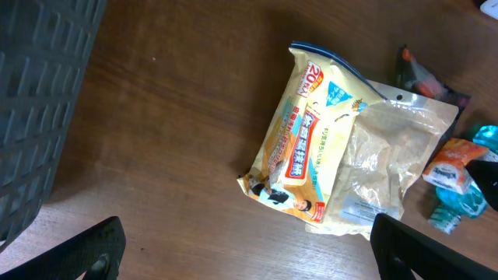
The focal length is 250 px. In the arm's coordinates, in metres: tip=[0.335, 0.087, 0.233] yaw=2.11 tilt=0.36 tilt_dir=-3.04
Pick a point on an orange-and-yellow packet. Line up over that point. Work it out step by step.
Orange-and-yellow packet: at (288, 182)
Where the gripper would land: (220, 141)
Error right in the picture ≈ 0.076 m
Error up in the picture ≈ -0.042 m
Picture right, in the arm's axes = (cos(yaw), sin(yaw)) = (cos(2.11), sin(2.11)) = (-0.513, 0.858)
Picture up, in the arm's axes = (-sin(yaw), cos(yaw)) = (-0.858, -0.513)
Move = error right * picture right + error up * picture up = 0.076 * (-0.513, 0.858) + (-0.042) * (-0.858, -0.513) = (-0.003, 0.087) m
New position = tip + move = (0.335, 0.087) + (-0.003, 0.087) = (0.332, 0.174) m
Length of the move = sqrt((-0.003)^2 + 0.087^2) = 0.087 m
Lined up already (within 0.02 m)? 0.087 >= 0.02, so no
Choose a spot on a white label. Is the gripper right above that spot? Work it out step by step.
White label: at (360, 211)
Where the gripper would land: (220, 141)
Error right in the picture ≈ 0.191 m
Error up in the picture ≈ -0.097 m
Picture right, in the arm's axes = (cos(yaw), sin(yaw)) = (cos(2.11), sin(2.11)) = (-0.513, 0.858)
Picture up, in the arm's axes = (-sin(yaw), cos(yaw)) = (-0.858, -0.513)
Move = error right * picture right + error up * picture up = 0.191 * (-0.513, 0.858) + (-0.097) * (-0.858, -0.513) = (-0.015, 0.214) m
New position = tip + move = (0.335, 0.087) + (-0.015, 0.214) = (0.320, 0.301) m
Length of the move = sqrt((-0.015)^2 + 0.214^2) = 0.215 m
Lined up (within 0.02 m)? 0.215 >= 0.02, so no
